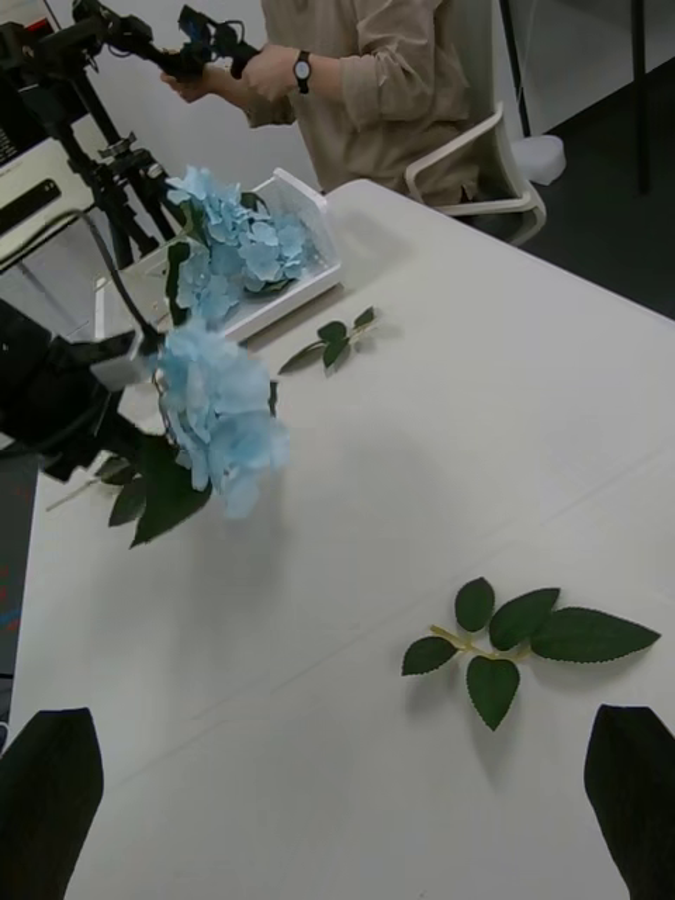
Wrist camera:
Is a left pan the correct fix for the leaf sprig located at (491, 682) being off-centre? no
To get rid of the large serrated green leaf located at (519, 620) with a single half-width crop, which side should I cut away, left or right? right
